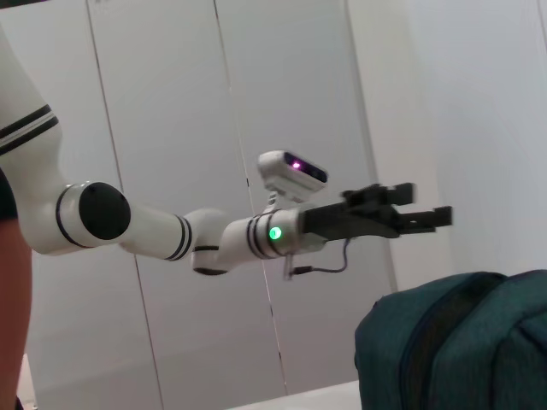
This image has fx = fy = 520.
- pixel (x=465, y=349) observed depth: 324 millimeters.
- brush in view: No.
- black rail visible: No.
- farther from viewpoint the bag at (x=461, y=342) vs pixel (x=125, y=365): Pixel (x=125, y=365).
